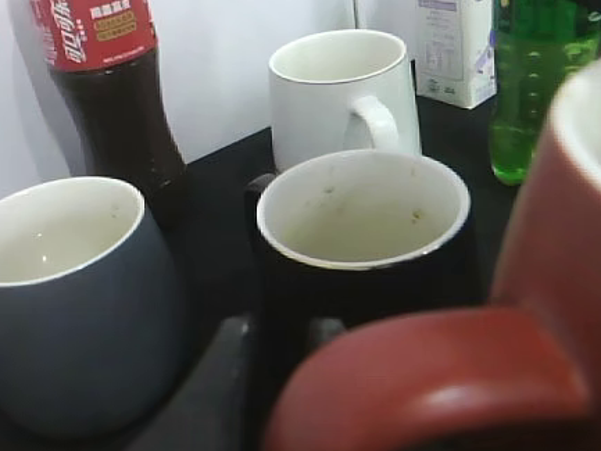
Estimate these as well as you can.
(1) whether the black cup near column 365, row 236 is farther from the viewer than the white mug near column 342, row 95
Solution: No
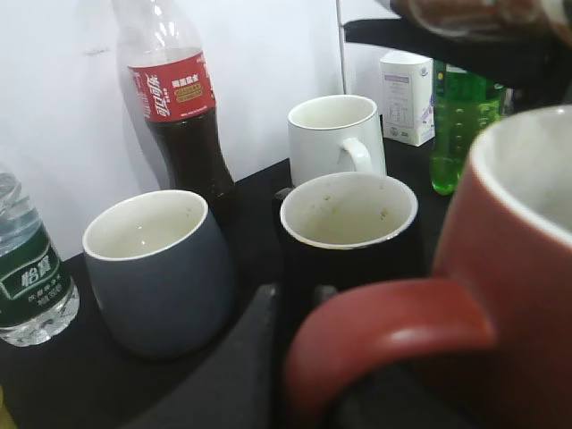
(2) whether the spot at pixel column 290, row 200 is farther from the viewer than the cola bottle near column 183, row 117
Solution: No
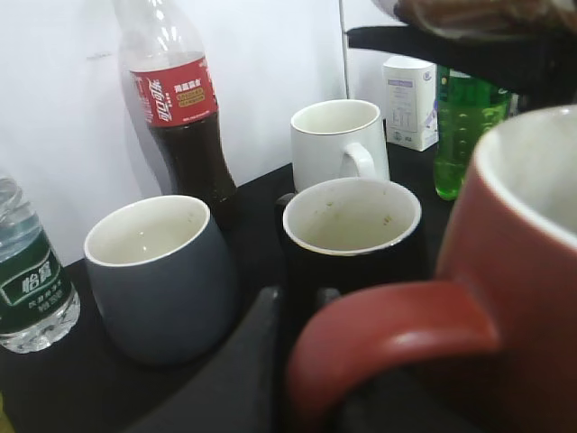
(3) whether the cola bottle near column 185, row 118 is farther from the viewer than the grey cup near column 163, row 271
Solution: Yes
